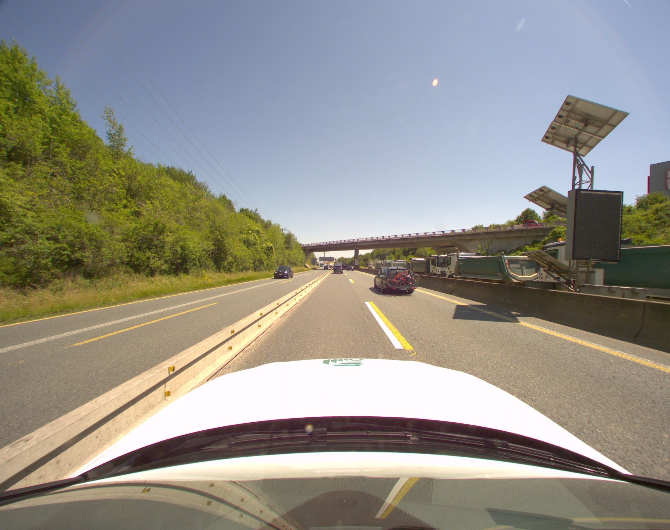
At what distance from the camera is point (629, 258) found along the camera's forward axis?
815 centimetres

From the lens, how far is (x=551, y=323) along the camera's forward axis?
21.0ft

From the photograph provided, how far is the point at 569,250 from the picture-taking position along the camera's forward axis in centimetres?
742

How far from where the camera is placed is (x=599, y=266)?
359 inches

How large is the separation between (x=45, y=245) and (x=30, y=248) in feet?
4.68

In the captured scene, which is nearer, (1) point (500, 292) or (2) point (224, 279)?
(1) point (500, 292)

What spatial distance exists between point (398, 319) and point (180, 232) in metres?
20.0

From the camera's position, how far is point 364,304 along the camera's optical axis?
952 cm

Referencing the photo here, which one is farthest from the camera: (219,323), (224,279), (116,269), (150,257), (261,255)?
(261,255)

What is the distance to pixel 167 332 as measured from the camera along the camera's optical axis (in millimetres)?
5888

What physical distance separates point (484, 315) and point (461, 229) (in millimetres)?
53437

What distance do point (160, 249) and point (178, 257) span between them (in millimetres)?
1635

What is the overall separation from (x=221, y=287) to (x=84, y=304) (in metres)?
8.93

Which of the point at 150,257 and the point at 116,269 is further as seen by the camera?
the point at 150,257

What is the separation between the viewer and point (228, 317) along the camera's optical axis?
292 inches

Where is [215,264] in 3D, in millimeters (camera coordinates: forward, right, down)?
(27773, -13767, 52)

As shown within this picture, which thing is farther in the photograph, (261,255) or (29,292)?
(261,255)

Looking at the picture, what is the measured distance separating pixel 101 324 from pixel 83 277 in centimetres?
925

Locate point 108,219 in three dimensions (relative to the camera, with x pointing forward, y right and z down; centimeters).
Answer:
(1560, -1436, -270)

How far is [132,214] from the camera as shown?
19.9m

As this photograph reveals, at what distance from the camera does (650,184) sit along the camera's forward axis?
58.8 meters

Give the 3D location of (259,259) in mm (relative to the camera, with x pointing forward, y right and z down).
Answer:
(40755, -13037, -599)

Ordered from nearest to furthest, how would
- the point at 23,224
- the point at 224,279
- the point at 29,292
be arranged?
the point at 29,292 → the point at 23,224 → the point at 224,279
